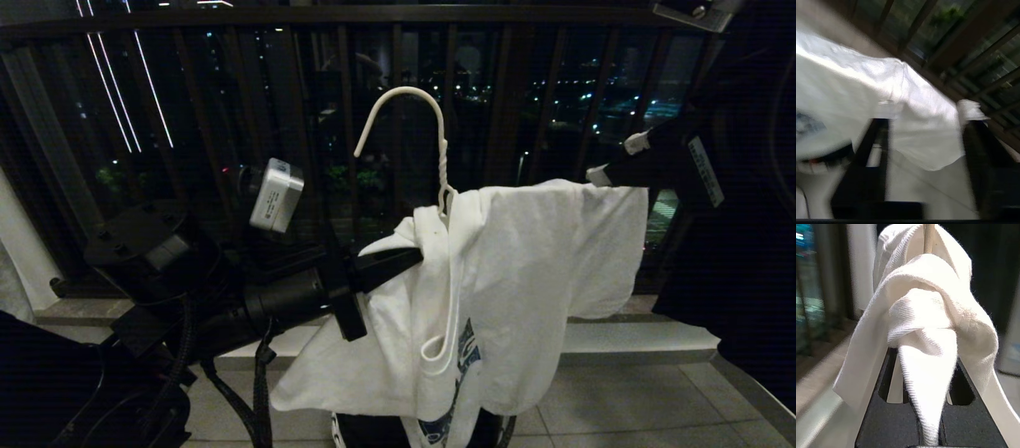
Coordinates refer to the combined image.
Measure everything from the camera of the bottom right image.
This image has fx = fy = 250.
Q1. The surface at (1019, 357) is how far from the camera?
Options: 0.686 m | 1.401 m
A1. 1.401 m

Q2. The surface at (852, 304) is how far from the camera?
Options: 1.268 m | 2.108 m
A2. 1.268 m

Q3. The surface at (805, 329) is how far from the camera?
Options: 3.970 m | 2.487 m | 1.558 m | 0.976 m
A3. 0.976 m

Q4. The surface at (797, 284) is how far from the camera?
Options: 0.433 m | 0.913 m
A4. 0.913 m

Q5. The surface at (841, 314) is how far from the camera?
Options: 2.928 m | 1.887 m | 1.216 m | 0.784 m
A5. 1.216 m

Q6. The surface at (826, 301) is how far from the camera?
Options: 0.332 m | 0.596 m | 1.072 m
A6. 1.072 m

